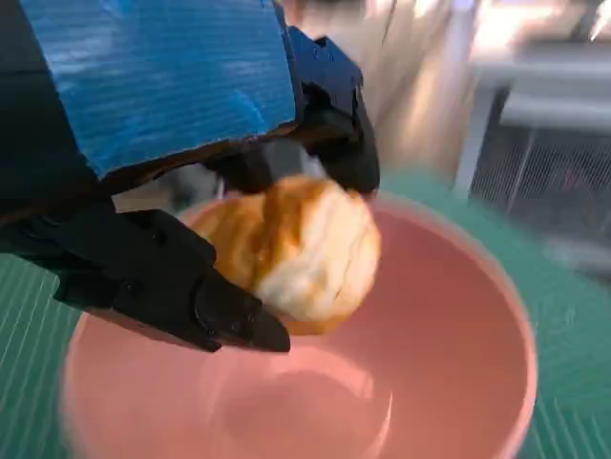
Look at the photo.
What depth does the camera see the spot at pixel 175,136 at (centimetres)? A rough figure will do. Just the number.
6
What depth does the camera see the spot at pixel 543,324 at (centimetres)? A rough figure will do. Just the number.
28
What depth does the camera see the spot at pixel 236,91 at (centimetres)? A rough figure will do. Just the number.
7
